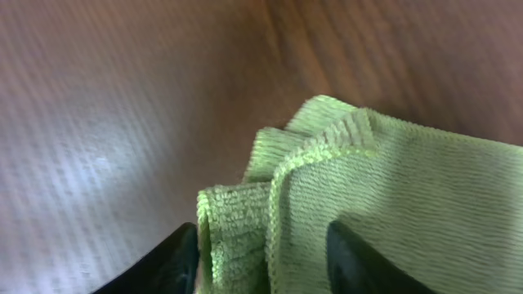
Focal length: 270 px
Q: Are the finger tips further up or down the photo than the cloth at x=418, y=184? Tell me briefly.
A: In the photo, the finger tips appear further down.
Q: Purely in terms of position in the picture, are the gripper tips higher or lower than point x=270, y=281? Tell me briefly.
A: The gripper tips are higher in the picture.
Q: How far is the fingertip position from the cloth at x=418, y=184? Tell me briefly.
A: 0.088 m from the fingertips.
